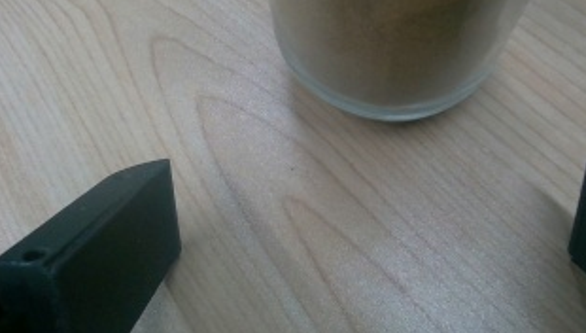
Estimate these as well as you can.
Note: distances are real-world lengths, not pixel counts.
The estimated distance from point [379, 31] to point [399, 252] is 5.9 centimetres.
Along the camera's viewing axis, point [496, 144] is 12.1 centimetres out.
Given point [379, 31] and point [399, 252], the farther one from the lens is point [399, 252].
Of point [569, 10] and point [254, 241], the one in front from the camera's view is point [254, 241].
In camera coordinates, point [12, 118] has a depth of 14.3 centimetres.
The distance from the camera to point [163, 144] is 13.3 centimetres.
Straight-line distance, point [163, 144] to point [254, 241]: 4.4 centimetres.
